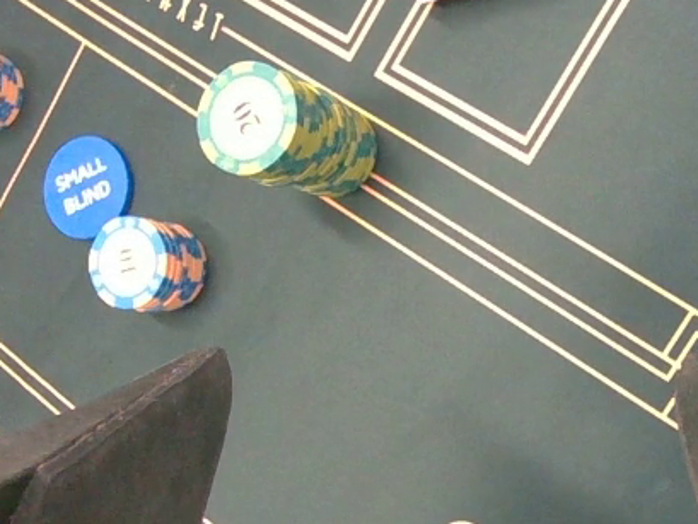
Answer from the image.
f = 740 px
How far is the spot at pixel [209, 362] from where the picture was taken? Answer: Approximately 14.5 cm.
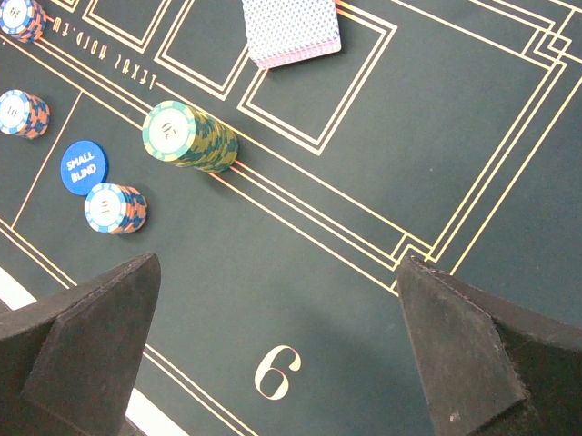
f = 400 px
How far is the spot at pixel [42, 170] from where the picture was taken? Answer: Approximately 36.3 cm.
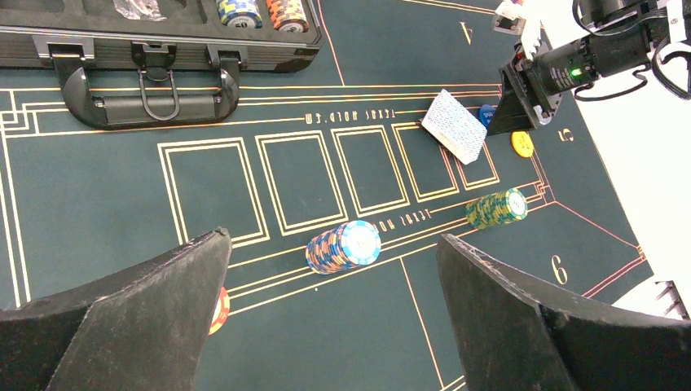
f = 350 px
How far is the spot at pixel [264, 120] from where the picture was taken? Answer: Approximately 37.4 cm.
